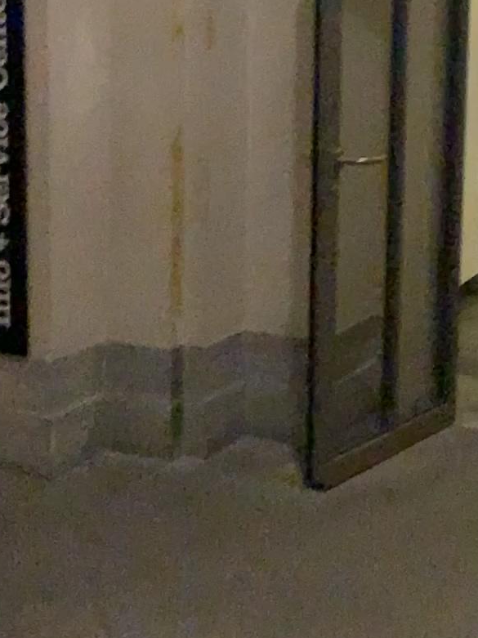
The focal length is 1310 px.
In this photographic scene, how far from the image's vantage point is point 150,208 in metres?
4.26

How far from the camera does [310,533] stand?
3844mm

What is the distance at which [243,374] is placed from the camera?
14.7ft

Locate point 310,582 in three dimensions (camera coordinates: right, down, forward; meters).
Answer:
(0.19, 0.69, 3.54)

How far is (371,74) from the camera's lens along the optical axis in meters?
4.46

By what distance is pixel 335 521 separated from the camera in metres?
3.93

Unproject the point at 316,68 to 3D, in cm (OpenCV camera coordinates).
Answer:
(26, -84, 434)

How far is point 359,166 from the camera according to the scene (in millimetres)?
4537

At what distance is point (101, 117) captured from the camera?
4.17m

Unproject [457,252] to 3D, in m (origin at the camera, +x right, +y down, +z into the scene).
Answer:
(0.81, -0.25, 4.82)

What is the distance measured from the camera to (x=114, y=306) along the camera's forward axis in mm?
4327

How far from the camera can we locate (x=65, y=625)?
332 centimetres
